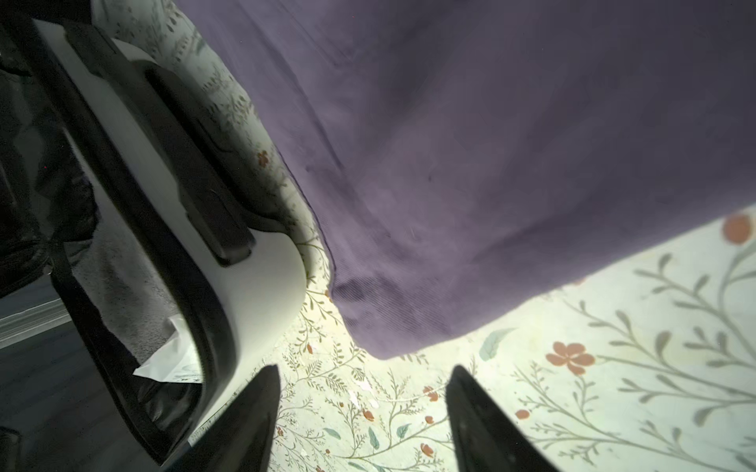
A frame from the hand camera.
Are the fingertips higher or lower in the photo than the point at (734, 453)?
Higher
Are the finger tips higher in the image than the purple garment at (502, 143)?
No
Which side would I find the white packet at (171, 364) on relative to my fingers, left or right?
Left
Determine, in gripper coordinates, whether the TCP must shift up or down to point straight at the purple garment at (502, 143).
Up
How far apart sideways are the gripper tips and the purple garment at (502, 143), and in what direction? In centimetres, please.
6.2 cm to the right
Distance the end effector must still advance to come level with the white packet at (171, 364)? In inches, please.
4.8 in
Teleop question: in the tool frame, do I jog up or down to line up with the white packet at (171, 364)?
Down
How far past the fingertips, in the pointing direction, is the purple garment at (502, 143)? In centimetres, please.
5.7 cm
